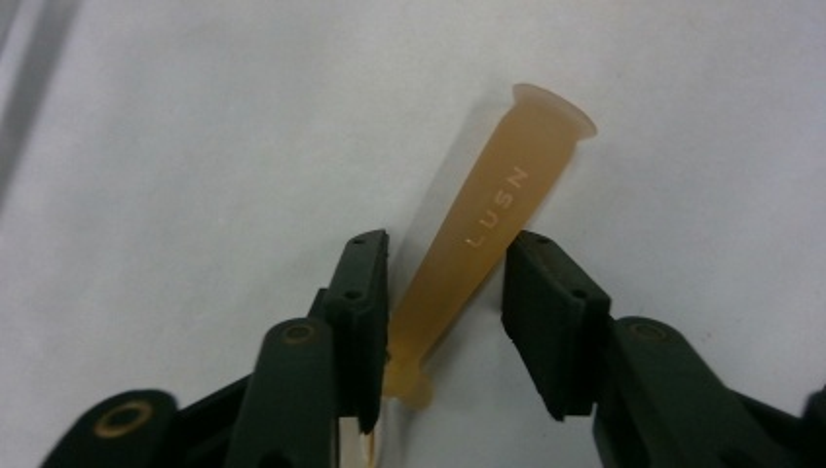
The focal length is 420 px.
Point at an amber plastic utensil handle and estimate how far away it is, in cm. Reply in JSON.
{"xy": [526, 155], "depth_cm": 10.1}
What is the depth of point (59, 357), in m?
0.114
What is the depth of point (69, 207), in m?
0.110
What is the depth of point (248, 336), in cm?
11.3
